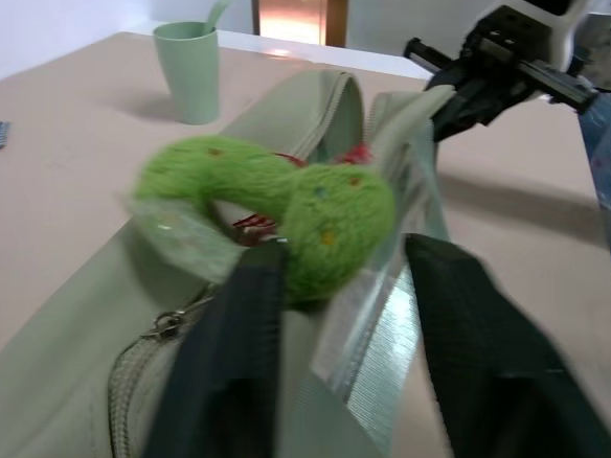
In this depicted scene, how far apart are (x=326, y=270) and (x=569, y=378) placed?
0.055 metres

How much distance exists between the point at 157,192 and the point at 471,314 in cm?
9.7

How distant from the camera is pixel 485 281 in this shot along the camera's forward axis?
0.077 m

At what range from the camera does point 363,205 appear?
0.324 feet

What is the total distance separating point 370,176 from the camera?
0.347 feet

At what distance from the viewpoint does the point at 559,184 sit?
0.414 m

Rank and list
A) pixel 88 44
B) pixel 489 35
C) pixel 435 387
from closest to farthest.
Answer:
1. pixel 435 387
2. pixel 489 35
3. pixel 88 44

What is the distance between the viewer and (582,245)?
0.348 m

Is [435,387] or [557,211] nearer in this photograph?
[435,387]

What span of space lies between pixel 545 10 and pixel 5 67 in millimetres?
694

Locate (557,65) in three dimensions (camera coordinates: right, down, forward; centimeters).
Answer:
(15.0, -9.8, 24.3)

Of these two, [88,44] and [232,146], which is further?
[88,44]

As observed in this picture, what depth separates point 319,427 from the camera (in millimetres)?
125

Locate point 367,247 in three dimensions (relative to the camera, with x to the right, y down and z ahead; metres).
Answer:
(0.015, 0.004, 0.098)

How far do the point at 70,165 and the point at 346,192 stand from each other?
1.353 ft

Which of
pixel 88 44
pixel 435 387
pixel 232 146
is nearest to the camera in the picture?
pixel 435 387

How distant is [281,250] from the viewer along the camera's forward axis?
97 millimetres

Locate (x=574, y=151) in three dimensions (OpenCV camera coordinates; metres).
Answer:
(0.311, -0.090, 0.470)

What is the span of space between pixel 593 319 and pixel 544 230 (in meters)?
0.094

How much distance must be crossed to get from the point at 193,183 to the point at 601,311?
311 mm

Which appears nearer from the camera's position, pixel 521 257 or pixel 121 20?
pixel 521 257

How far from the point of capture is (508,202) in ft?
1.280

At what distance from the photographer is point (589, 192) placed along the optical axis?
40.7 centimetres
